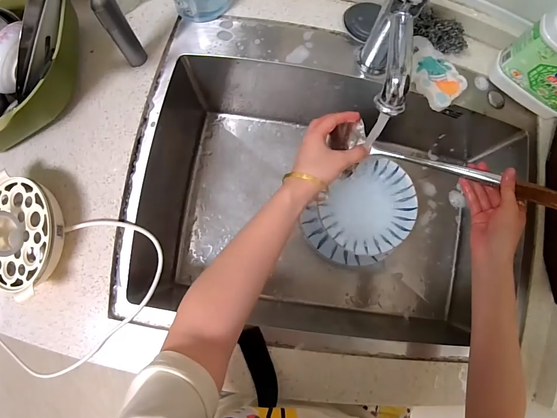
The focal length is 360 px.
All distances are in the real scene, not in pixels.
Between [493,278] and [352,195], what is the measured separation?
306mm

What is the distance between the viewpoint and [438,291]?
644 mm

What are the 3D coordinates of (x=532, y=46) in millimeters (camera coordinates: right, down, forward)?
(326, -239, 362)

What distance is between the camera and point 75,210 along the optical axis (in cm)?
45.3

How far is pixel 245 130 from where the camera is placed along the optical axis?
688 millimetres

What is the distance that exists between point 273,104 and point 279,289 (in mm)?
340

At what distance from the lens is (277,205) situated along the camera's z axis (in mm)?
390

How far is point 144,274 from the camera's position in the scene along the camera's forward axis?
0.449 meters

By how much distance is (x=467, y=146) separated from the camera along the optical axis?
71.8 cm

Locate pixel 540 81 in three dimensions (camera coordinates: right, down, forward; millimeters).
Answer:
(373, -208, 407)

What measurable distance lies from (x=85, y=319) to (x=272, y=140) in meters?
0.452

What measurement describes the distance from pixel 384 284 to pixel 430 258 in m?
0.108

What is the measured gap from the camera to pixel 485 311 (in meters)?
0.333

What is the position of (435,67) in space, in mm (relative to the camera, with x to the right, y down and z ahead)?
(221, -219, 469)

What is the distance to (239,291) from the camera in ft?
1.056

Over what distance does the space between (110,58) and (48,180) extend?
20.4 cm

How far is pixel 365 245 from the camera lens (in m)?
0.594
